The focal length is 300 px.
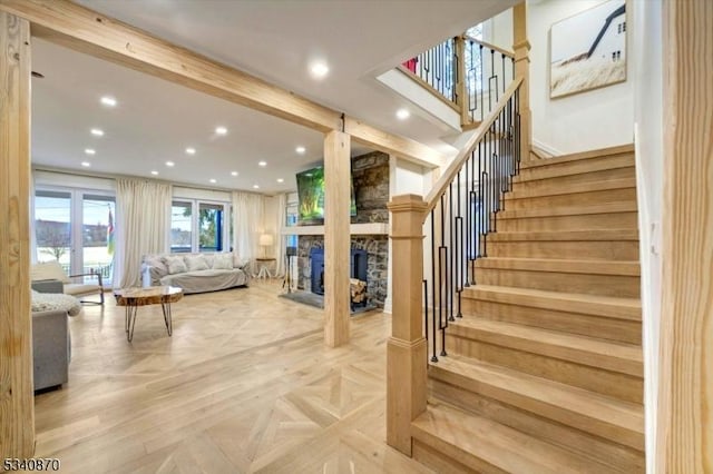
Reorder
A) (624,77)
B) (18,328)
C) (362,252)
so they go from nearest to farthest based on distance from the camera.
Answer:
1. (18,328)
2. (624,77)
3. (362,252)

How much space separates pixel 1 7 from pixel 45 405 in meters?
2.43

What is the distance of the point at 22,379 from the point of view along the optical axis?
5.14ft

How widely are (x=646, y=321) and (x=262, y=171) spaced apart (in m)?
6.41

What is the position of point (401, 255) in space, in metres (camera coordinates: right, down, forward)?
(0.24, 0.10, 1.61)

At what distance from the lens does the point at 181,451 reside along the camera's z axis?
5.47ft

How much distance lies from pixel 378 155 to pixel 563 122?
2.55 metres

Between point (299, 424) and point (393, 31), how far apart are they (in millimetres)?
2635

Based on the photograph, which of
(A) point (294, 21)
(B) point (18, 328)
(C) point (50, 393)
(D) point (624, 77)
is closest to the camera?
(B) point (18, 328)

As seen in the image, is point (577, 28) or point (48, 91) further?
point (577, 28)

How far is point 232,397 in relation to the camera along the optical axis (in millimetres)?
2215

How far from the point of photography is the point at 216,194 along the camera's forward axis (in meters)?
8.34

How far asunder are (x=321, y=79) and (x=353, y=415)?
2642 millimetres

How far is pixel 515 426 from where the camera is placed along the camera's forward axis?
4.77 ft

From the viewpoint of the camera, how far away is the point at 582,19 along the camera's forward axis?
3818mm

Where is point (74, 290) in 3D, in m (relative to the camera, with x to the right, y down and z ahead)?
(-4.22, 0.81, 4.51)

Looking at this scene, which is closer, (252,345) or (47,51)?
(47,51)

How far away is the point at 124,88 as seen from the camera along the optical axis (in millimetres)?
2852

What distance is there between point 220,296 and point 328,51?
513 centimetres

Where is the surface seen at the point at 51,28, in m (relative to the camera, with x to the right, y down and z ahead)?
(-1.70, -1.17, 1.69)

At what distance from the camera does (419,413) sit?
1.60m

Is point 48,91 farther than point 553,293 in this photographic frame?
Yes

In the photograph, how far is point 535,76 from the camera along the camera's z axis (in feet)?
13.8
